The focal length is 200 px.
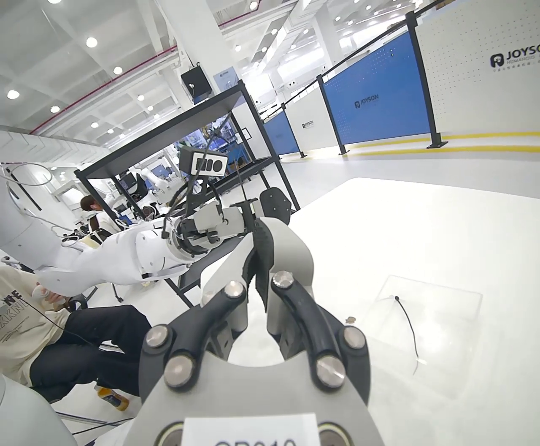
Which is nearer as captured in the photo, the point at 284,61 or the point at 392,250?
the point at 392,250

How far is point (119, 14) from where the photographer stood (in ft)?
9.06

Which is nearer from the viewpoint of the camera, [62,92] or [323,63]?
[62,92]

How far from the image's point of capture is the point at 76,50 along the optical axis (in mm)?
2854

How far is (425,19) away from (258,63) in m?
4.66

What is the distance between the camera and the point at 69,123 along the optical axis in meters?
3.69

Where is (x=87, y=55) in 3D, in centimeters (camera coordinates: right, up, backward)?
(-281.6, 269.1, -306.4)

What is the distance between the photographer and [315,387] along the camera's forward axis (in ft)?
0.20

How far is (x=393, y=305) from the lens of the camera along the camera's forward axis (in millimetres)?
268

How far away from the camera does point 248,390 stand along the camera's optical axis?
0.204ft

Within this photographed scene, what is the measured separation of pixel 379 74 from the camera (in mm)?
1616

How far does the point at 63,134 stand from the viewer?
3831mm

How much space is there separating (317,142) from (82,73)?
417.3cm

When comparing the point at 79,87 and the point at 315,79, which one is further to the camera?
the point at 79,87

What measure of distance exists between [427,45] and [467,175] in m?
0.92

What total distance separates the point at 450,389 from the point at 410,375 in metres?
0.04

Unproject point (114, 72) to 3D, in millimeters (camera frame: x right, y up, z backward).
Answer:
(-2778, 2828, -3701)
